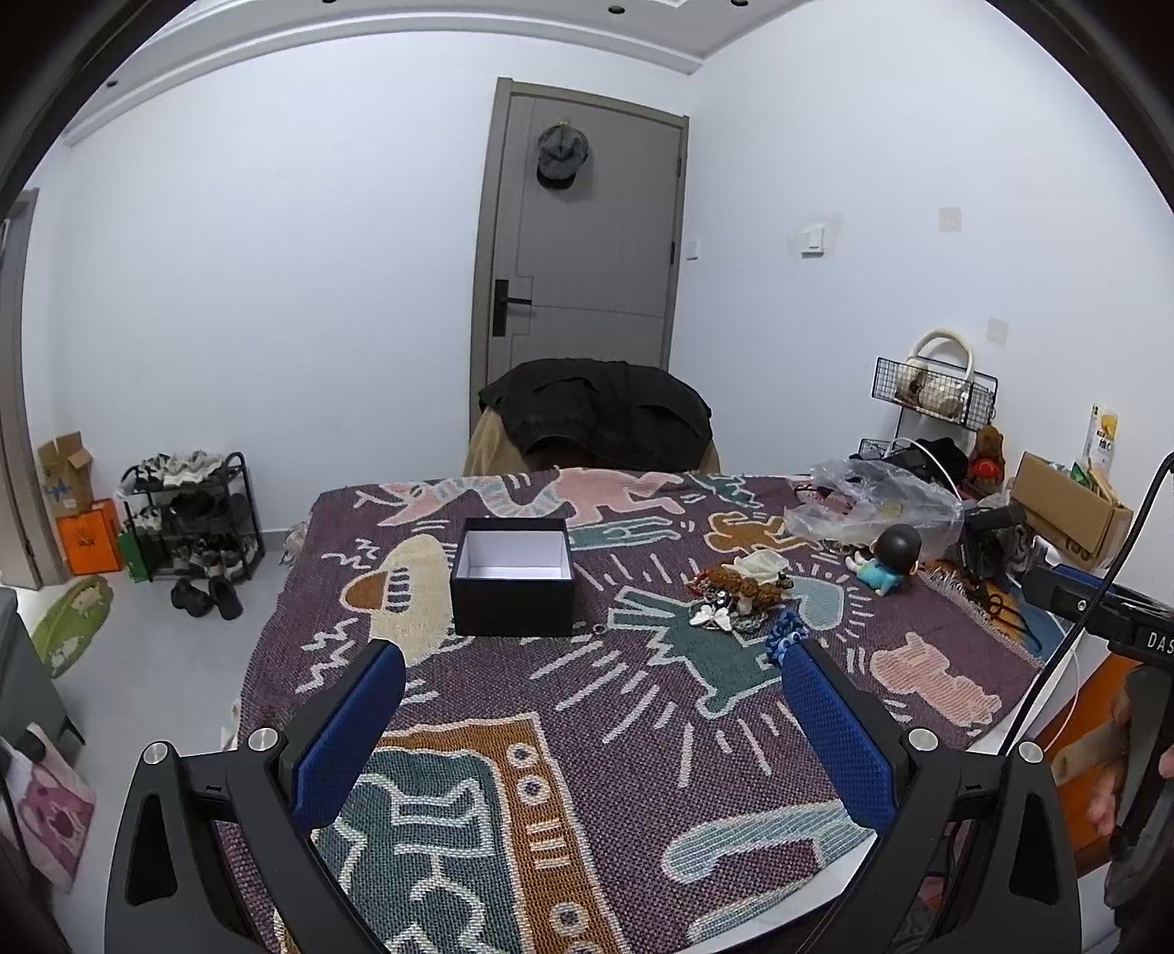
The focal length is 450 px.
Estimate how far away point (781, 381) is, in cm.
132.5
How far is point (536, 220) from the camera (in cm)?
153.8
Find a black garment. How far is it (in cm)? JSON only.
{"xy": [629, 415], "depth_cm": 91.2}
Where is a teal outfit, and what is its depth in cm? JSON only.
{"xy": [878, 577], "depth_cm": 47.2}
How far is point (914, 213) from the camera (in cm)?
71.7
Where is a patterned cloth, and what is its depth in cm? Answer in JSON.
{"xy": [617, 787], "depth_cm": 24.9}
